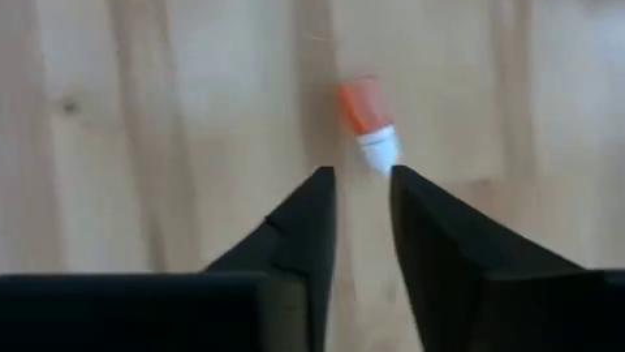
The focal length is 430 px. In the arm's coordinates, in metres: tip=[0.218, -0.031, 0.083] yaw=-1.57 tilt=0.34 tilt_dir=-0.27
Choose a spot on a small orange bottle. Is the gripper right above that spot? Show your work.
Small orange bottle: at (366, 116)
Where the gripper would land: (335, 148)
Error right in the image: about 0.012 m
Error up in the image: about 0.016 m
Image right, in the arm's axes = (cos(yaw), sin(yaw)) = (cos(-1.57), sin(-1.57)) = (0.001, -1.000)
Image up, in the arm's axes = (-sin(yaw), cos(yaw)) = (1.000, 0.001)
Move = error right * image right + error up * image up = 0.012 * (0.001, -1.000) + 0.016 * (1.000, 0.001) = (0.016, -0.012) m
Goal = tip + move = (0.218, -0.031) + (0.016, -0.012) = (0.234, -0.043) m
Distance to move = sqrt(0.016^2 + (-0.012)^2) = 0.02000 m
Lined up (within 0.02 m)? 0.02000 >= 0.02, so no
